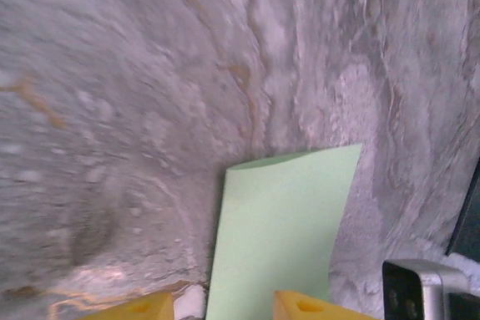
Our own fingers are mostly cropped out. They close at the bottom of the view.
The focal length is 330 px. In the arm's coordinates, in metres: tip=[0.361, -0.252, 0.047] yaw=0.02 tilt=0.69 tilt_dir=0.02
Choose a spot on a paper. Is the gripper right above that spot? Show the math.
Paper: at (284, 202)
Where the gripper would land: (164, 256)
Error right in the picture ≈ 0.061 m
Error up in the picture ≈ 0.000 m
Picture right, in the arm's axes = (cos(yaw), sin(yaw)) = (cos(0.02), sin(0.02)) = (1.000, 0.020)
Picture up, in the arm's axes = (-sin(yaw), cos(yaw)) = (-0.020, 1.000)
Move = error right * picture right + error up * picture up = 0.061 * (1.000, 0.020) + 0.000 * (-0.020, 1.000) = (0.061, 0.001) m
Goal = tip + move = (0.361, -0.252) + (0.061, 0.001) = (0.422, -0.251) m
Length of the move = sqrt(0.061^2 + 0.001^2) = 0.061 m
Lined up (within 0.02 m)? 0.061 >= 0.02, so no
